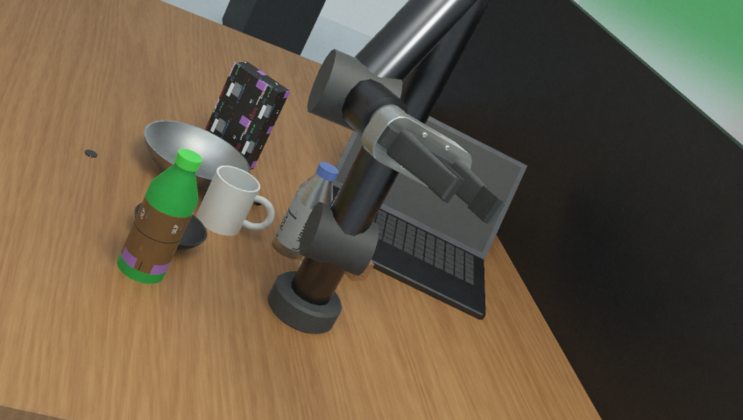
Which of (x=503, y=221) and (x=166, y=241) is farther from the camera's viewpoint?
(x=503, y=221)

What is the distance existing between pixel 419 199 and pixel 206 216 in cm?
45.8

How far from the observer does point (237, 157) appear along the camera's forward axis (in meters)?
1.495

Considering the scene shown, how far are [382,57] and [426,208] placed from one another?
0.682 metres

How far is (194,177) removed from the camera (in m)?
1.118

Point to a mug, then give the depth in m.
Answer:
[232, 202], 1.319 m

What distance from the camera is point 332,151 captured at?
1.809 m

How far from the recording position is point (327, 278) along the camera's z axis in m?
1.209

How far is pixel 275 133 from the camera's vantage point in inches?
69.14

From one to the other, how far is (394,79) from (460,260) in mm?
659

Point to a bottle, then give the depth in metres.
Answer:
(161, 220), 1.114 metres

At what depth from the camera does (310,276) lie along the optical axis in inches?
47.68

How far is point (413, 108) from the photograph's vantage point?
3.654 feet

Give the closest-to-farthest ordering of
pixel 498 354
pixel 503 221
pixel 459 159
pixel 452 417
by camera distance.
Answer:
pixel 459 159 < pixel 452 417 < pixel 498 354 < pixel 503 221

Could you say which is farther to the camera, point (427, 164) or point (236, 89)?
point (236, 89)

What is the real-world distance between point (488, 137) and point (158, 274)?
1001mm

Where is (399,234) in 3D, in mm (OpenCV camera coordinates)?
(47, 41, 1594)

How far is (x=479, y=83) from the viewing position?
210.2cm

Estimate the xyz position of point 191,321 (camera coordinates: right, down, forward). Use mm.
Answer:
(-217, 134, 1132)
